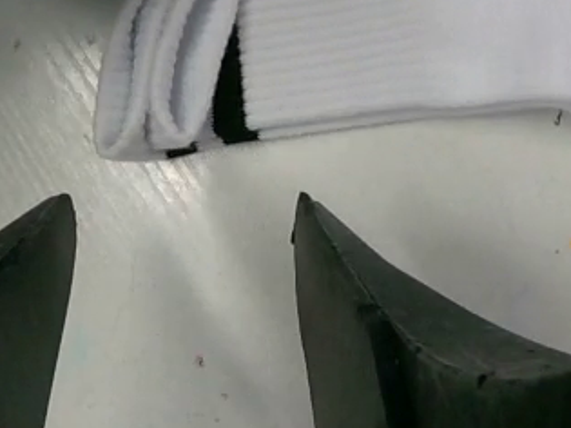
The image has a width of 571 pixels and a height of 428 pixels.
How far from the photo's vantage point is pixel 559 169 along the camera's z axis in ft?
0.62

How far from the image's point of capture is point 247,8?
19.4cm

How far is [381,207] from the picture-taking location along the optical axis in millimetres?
195

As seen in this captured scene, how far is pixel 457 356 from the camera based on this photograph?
75mm

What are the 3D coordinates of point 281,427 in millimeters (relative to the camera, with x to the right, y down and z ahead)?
(-2, 58, 206)

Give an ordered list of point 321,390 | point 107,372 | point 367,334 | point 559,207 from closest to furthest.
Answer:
point 367,334 → point 321,390 → point 559,207 → point 107,372

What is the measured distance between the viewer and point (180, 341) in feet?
0.68

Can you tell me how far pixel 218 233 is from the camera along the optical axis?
202 millimetres

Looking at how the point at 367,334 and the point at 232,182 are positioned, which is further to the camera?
the point at 232,182

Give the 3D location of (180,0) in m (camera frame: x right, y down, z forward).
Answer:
(-0.028, -0.058, 0.186)

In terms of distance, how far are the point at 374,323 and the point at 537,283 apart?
11.9 centimetres

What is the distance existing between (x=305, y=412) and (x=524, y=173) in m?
0.09

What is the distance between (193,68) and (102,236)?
0.06m

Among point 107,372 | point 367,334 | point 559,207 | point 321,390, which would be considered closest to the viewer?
point 367,334

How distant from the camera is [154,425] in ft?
0.69

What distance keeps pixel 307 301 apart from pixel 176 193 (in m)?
0.09

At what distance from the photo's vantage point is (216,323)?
0.673ft

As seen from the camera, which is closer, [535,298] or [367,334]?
[367,334]

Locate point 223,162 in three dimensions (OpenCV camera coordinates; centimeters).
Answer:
(-1.8, -1.5, 20.0)

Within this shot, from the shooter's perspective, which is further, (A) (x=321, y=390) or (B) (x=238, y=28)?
(B) (x=238, y=28)

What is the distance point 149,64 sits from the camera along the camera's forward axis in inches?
7.45

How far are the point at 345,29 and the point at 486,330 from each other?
0.401ft

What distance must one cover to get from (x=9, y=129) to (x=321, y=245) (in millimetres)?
132
